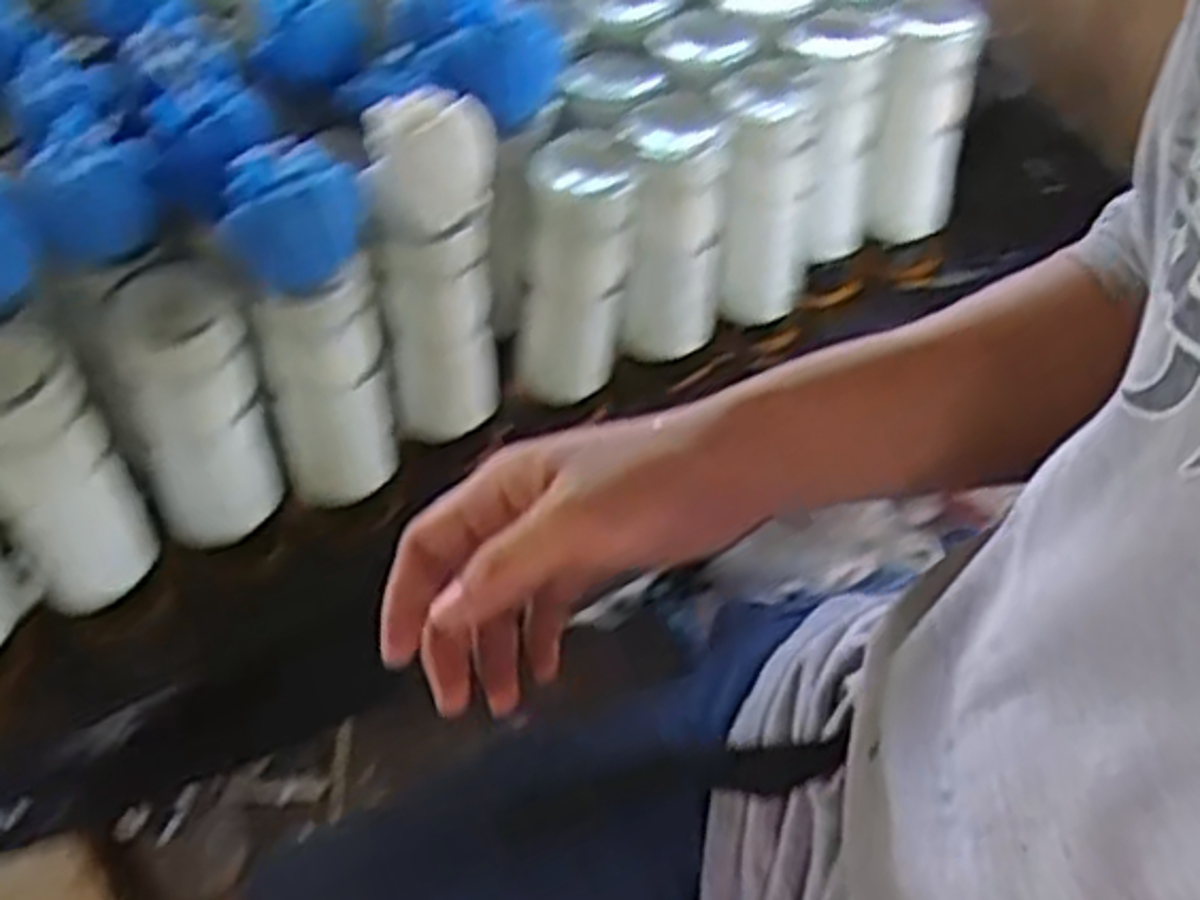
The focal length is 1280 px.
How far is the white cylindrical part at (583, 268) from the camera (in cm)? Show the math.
Opposite edges: (587, 131), (565, 405)
Actual size ≈ 18.1 cm
Size in pixels = √((587 − 565)² + (405 − 131)²) = 275 px
Depth = focal length × actual size / size in pixels = 1280 × 18.1 / 275 = 84.2 cm
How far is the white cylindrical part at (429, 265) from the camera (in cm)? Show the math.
Opposite edges: (426, 86), (451, 442)
Actual size ≈ 21.7 cm
Size in pixels = √((451 − 426)² + (442 − 86)²) = 357 px
Depth = focal length × actual size / size in pixels = 1280 × 21.7 / 357 = 77.8 cm
